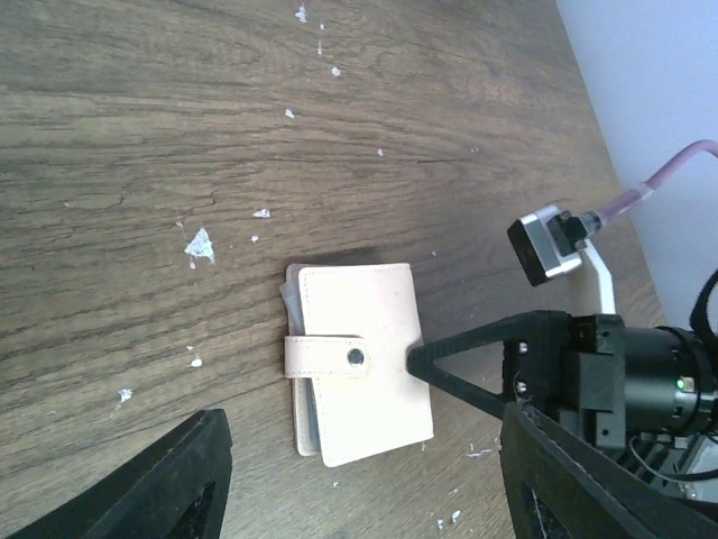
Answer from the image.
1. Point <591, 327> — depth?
20.8 centimeters
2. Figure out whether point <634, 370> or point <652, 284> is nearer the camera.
point <634, 370>
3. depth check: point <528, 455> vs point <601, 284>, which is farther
point <601, 284>
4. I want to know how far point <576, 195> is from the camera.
52.1 centimeters
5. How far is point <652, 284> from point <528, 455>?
64.9 centimeters
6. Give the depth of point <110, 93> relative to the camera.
21.5 centimeters
